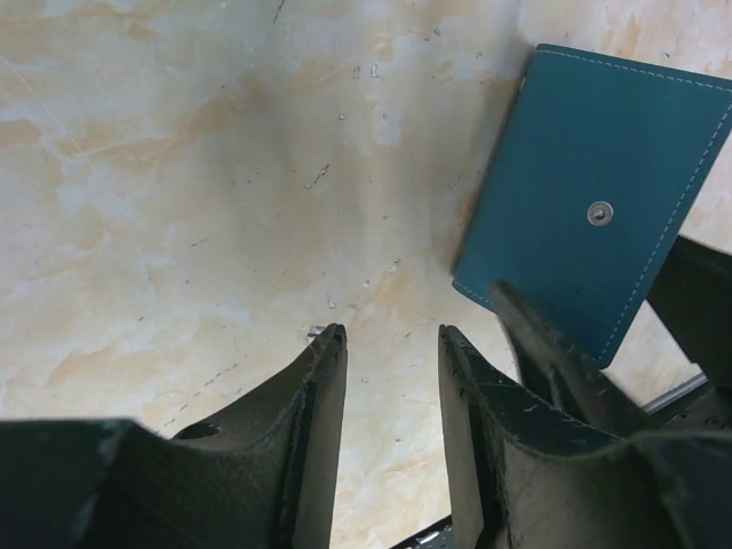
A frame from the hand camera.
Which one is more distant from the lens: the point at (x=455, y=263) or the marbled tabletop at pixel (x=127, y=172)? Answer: point at (x=455, y=263)
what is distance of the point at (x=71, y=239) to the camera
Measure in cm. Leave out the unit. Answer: 14.3
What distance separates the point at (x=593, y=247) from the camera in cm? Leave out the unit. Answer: 17.4
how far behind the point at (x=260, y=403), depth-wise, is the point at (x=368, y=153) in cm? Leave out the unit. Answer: 9.1
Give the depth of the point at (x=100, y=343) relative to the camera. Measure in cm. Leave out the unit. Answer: 15.9
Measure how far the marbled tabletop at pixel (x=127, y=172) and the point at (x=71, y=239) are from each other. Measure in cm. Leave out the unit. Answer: 2.5
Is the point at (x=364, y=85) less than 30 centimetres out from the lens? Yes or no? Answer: Yes
